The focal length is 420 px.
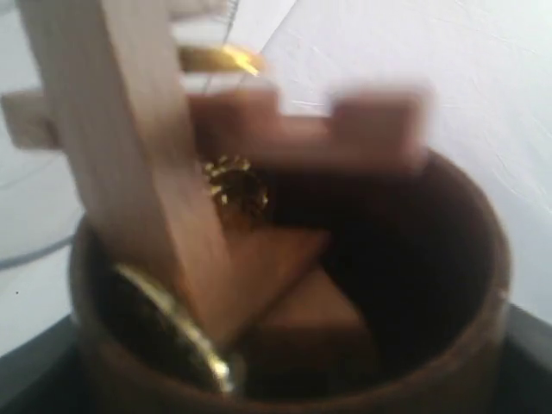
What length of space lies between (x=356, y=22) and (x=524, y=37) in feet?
0.94

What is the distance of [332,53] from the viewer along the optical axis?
0.77 meters

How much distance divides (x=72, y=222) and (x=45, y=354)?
32.5cm

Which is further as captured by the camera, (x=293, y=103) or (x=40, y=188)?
(x=293, y=103)

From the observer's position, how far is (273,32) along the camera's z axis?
0.71 m

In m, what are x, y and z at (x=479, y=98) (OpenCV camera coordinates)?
(0.329, -0.142, 0.687)

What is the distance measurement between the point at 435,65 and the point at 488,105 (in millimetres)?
114

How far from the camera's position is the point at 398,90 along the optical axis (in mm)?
720

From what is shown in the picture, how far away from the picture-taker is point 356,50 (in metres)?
0.77

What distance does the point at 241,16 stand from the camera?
535 mm

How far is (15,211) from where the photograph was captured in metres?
0.30

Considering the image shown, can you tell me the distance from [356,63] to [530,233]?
387mm

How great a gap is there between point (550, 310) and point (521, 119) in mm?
285

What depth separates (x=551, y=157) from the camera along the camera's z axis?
2.033 ft

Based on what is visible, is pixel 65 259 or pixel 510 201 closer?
pixel 65 259

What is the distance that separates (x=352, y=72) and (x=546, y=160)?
33.0cm

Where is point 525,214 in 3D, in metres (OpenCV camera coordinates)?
(0.354, 0.038, 0.606)

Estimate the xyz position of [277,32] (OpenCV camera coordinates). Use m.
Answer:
(0.004, -0.268, 0.735)

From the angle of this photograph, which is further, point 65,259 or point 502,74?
point 502,74

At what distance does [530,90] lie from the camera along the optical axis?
671 mm

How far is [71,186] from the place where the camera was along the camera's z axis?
0.35m
